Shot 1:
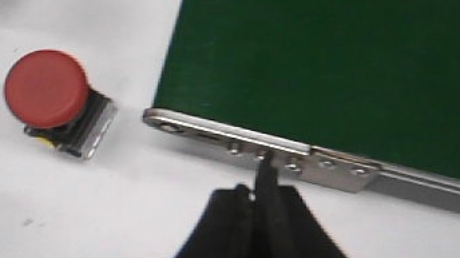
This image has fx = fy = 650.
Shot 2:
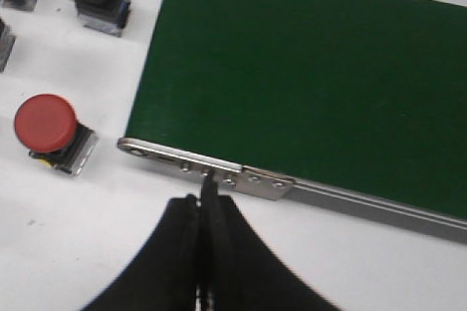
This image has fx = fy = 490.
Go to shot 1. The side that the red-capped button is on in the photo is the left.
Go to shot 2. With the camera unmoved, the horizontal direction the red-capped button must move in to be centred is right.
